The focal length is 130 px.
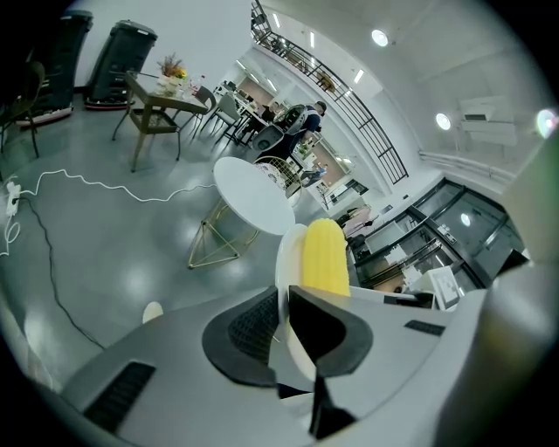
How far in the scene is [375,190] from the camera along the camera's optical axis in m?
5.016

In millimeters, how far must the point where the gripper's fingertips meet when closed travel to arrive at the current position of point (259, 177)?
731

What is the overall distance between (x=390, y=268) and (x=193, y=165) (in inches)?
186.45

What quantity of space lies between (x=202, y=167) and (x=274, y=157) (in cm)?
93.9

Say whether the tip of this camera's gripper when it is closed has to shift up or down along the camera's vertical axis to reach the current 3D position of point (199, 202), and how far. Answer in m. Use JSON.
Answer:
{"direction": "up", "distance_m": 0.240}

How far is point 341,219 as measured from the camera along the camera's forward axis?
16.031 ft

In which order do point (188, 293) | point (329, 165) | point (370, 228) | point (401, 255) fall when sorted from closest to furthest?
1. point (188, 293)
2. point (401, 255)
3. point (370, 228)
4. point (329, 165)

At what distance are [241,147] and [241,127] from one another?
0.692 meters

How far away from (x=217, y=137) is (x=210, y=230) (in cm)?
215.0

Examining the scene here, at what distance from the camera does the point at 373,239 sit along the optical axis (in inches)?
159.25

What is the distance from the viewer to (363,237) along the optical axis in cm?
413.0

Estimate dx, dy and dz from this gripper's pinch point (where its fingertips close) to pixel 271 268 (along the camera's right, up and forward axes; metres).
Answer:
(-0.116, -0.421, 1.212)

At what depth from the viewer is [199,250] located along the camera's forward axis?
874mm

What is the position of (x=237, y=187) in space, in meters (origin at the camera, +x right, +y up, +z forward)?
(-0.187, 0.150, 0.529)

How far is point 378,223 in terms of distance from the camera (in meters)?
3.999

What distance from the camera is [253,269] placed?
1.156 metres

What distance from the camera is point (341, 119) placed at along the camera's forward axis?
3.629 metres

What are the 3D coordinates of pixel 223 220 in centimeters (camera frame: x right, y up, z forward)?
(-56.6, 2.2, 121.5)

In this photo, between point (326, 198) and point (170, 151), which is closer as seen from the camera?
point (170, 151)

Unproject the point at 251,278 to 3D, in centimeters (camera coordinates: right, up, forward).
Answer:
(-26.2, -48.4, 106.9)

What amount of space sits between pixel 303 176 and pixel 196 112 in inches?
73.78

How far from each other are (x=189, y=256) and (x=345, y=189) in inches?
242.59

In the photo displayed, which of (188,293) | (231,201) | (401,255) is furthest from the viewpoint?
(401,255)

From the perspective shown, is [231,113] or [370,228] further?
[370,228]

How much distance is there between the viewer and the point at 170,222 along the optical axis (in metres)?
0.809

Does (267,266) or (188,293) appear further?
(267,266)

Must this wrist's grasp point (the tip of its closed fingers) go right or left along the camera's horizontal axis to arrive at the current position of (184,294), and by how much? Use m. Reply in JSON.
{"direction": "left", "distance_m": 0.591}
